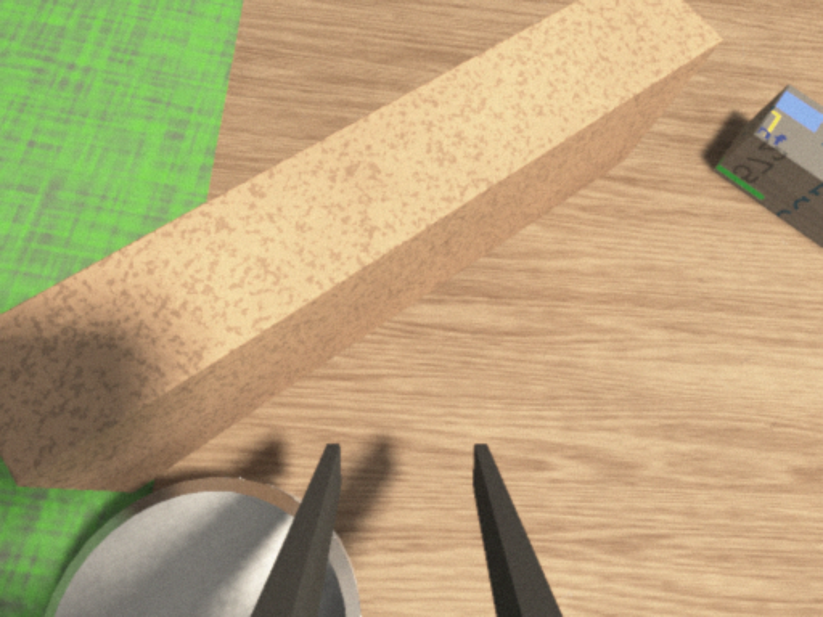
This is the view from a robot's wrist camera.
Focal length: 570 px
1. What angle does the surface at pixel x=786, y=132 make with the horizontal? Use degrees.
~0 degrees.
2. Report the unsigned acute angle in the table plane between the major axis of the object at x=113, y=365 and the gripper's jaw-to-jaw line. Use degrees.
~37 degrees.
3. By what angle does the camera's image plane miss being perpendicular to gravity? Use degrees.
~20 degrees.
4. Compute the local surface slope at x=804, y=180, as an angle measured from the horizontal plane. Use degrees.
~89 degrees.
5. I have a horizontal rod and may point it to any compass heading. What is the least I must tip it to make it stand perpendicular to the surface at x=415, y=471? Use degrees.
~90 degrees.
